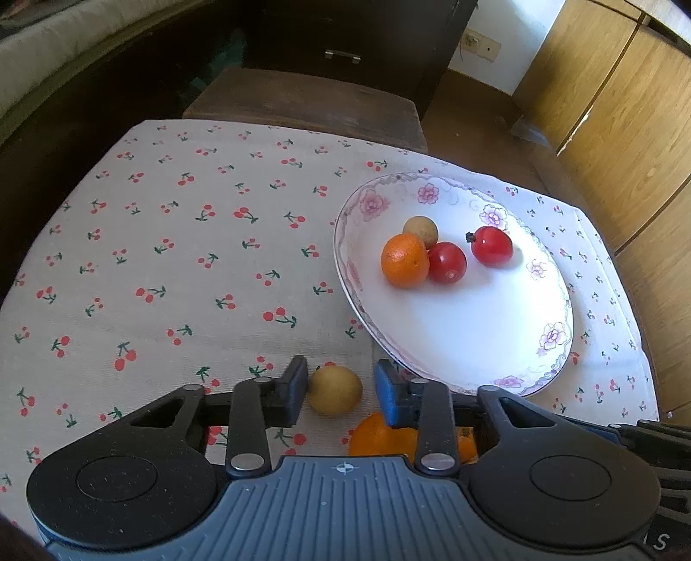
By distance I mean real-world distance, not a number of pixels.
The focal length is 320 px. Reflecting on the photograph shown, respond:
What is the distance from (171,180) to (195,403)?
8.40 inches

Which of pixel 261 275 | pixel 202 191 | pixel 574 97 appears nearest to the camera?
pixel 261 275

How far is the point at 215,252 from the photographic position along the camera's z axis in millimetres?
202

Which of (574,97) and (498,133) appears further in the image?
(498,133)

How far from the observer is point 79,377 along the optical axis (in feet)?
0.430

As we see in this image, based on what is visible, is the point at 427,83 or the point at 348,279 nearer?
the point at 348,279

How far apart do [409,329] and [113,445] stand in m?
0.172

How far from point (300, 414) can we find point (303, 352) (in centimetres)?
3.6

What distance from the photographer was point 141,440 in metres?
0.061

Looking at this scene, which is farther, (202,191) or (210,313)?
(202,191)

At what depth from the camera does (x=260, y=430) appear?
0.073 metres

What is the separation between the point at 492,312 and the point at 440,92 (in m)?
1.196

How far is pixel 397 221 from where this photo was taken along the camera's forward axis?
24.2cm

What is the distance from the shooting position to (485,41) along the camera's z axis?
2.881ft

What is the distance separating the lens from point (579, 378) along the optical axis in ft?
0.700

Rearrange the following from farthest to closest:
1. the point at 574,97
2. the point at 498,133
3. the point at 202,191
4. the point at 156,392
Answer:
the point at 498,133 → the point at 574,97 → the point at 202,191 → the point at 156,392

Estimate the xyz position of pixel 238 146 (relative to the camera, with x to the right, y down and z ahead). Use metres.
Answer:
(-0.100, -0.137, 0.270)

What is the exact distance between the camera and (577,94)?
2.276 ft

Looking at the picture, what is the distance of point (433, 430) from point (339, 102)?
1.268ft

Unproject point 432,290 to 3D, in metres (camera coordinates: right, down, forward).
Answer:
(0.060, -0.002, 0.219)

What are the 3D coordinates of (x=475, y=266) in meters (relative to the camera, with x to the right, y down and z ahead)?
(0.104, -0.021, 0.242)

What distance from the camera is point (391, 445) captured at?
136 mm

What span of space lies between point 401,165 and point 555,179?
88.3 cm
